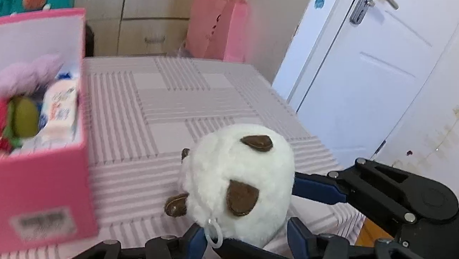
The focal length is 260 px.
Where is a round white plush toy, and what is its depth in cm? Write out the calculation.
Pixel: (241, 174)
Endpoints: (217, 238), (255, 123)
Size in pixels = √((255 - 217)² + (238 - 123)²) = 121 px
True size ≈ 6.9 cm
Depth = focal length × true size / size in pixels = 260 × 6.9 / 121 = 14.8 cm
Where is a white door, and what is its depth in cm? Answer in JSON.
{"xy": [383, 50], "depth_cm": 82.1}
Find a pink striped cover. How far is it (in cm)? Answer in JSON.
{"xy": [178, 103], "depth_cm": 36.8}
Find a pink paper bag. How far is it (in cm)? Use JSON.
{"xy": [220, 29], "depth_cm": 79.4}
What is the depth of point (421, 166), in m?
1.260
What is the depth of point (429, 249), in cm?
10.7
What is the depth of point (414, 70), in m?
1.000
